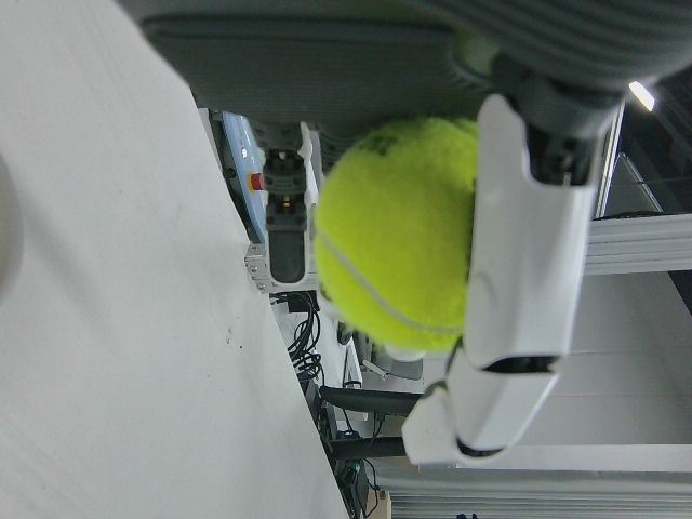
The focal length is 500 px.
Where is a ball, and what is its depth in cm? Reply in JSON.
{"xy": [400, 231], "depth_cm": 10.1}
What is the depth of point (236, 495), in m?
0.608
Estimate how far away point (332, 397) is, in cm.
115.6
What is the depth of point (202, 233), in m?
0.559
